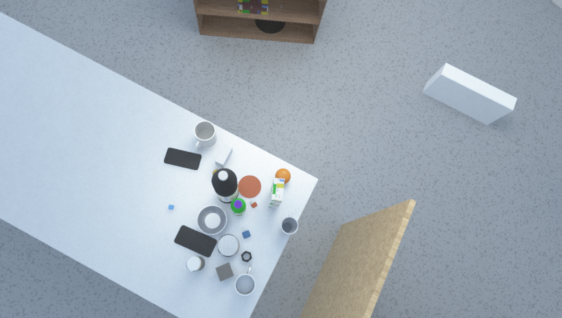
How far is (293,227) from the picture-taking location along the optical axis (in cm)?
140.1

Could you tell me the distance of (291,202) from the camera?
57.34 inches

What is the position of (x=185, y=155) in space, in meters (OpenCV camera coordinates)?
(-0.391, -0.015, 1.460)

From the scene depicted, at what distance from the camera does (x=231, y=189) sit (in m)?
1.21

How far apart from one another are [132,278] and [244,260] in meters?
0.42

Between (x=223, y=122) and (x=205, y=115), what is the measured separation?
120 mm

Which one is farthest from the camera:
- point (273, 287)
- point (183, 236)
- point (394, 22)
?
point (394, 22)

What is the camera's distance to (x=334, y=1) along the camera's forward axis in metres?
2.55

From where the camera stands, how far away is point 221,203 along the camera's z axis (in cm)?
142.8

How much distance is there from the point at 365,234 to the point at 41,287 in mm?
1699

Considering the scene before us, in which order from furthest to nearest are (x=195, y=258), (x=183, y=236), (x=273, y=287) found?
(x=273, y=287), (x=183, y=236), (x=195, y=258)

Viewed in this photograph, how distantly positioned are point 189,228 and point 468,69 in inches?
87.13

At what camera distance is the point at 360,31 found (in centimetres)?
250.0

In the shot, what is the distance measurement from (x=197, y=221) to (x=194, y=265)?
0.621 feet

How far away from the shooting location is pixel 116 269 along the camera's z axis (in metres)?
1.32

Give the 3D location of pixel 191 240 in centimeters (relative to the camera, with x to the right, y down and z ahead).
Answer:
(-34.4, 31.6, 137.0)

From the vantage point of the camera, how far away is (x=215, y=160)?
1.41 meters

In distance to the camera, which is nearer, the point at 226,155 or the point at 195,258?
the point at 195,258

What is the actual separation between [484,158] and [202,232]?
190.4 cm

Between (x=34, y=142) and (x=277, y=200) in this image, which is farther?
(x=34, y=142)

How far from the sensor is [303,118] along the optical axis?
7.469 ft

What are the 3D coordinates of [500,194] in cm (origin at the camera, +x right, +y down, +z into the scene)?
(140.1, 22.6, 226.3)
